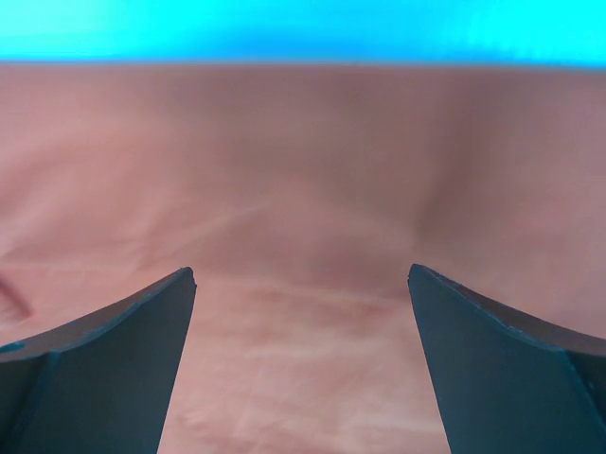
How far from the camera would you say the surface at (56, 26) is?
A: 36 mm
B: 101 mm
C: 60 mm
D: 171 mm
D
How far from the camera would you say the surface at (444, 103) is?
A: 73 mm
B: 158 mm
B
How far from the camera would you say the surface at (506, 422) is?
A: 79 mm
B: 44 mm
A
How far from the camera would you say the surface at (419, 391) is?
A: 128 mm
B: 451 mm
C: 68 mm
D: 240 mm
D
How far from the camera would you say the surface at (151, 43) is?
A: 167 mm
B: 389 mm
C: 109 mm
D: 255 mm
A
